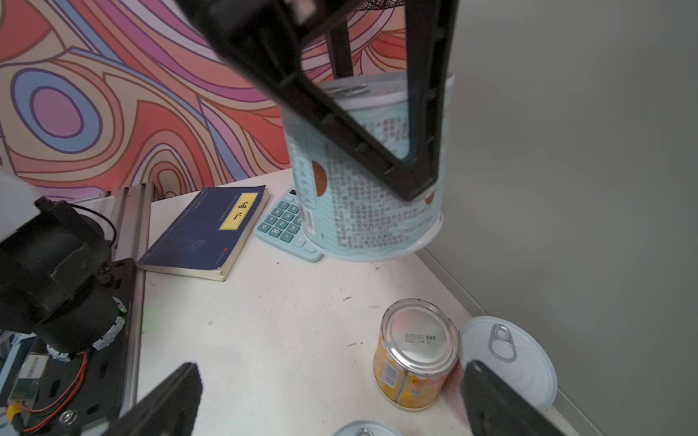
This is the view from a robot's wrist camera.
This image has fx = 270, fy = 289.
Camera distance of the spot at pixel (347, 352)? (in centimeters) A rough figure will do. 30 cm.
What distance separates the orange-yellow can near (414, 366) from the camera? (in centimeters) A rough figure will do. 22 cm.
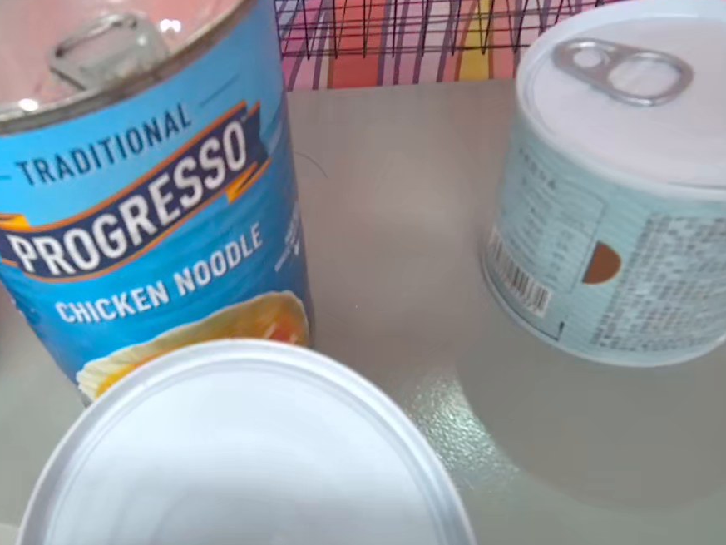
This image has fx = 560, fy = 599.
Camera distance of the pale blue tin near (248, 497)? (in centimeters) A rough figure will do. 9 cm.
What distance separates the tall Progresso tin near (111, 151) from the camera? (in centimeters) A rough figure will do. 9 cm.
